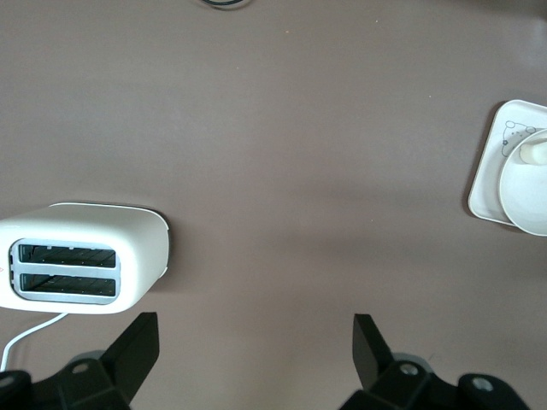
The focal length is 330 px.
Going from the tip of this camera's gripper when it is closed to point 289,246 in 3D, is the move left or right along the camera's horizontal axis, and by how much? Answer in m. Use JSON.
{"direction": "right", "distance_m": 0.035}

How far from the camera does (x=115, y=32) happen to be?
552 millimetres

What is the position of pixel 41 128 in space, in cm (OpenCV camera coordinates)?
(-40.8, -13.9, 57.1)

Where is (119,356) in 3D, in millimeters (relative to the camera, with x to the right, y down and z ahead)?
(-55, 52, 115)

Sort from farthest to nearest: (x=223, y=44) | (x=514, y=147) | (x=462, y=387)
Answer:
(x=514, y=147) → (x=223, y=44) → (x=462, y=387)

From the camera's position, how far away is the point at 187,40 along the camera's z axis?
0.559m

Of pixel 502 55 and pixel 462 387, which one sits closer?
pixel 462 387

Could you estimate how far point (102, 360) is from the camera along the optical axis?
0.116 metres

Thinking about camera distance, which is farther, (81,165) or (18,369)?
(18,369)

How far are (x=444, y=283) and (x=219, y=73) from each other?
57.9 cm

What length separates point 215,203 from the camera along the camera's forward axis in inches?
23.82

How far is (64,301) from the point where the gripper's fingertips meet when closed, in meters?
0.417

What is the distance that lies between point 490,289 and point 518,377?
20.8cm

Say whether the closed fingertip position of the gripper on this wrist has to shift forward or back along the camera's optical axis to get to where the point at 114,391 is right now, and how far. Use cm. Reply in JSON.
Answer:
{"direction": "back", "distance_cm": 7.7}

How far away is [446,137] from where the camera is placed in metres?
0.606

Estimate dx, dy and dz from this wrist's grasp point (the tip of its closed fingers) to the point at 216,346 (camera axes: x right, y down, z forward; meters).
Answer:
(-0.107, 0.209, 0.484)

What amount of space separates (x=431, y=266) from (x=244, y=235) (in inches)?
14.42

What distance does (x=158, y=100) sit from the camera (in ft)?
1.878

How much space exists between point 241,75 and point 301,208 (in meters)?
0.258

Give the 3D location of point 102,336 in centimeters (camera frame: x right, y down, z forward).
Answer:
(-33.6, 24.8, 63.5)

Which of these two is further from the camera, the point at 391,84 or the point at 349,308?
the point at 349,308

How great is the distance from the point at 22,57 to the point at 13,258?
345mm

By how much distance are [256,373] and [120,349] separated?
0.613m

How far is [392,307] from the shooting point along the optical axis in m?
0.651

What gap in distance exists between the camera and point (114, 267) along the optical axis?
0.460 metres

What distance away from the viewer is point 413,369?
103 mm

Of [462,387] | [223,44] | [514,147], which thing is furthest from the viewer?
[514,147]
